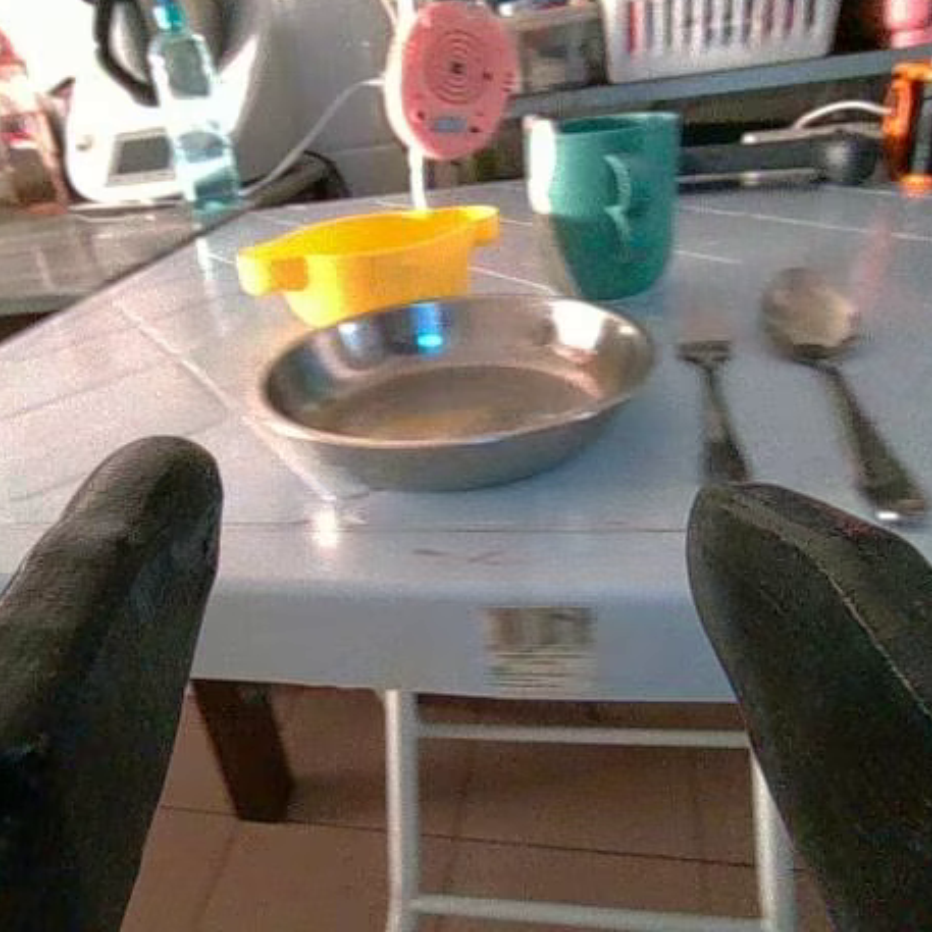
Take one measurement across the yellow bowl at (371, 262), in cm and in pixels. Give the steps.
Real size: about 14.1 cm
Opposite edges: (249, 291), (496, 234)
Size in the image = sqrt((496 - 249)^2 + (291 - 234)^2) = 253 px
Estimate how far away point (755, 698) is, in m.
0.088
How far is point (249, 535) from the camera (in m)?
0.299
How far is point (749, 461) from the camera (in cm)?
30.0
